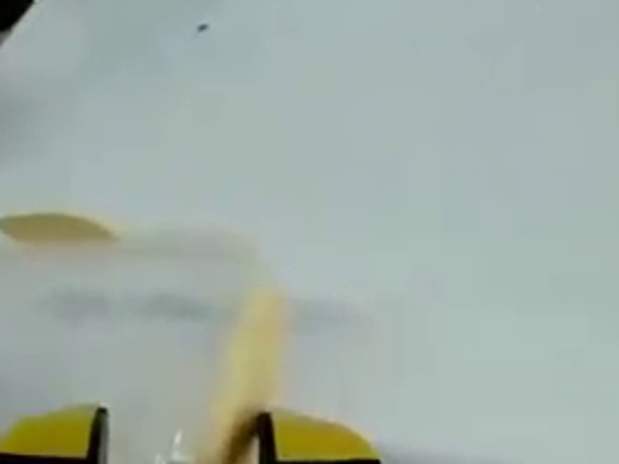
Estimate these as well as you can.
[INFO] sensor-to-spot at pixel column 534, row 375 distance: 15.9 cm
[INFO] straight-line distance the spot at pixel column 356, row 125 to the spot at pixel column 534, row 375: 15.8 cm
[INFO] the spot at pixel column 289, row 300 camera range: 21.3 cm
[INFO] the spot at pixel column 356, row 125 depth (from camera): 25.6 cm
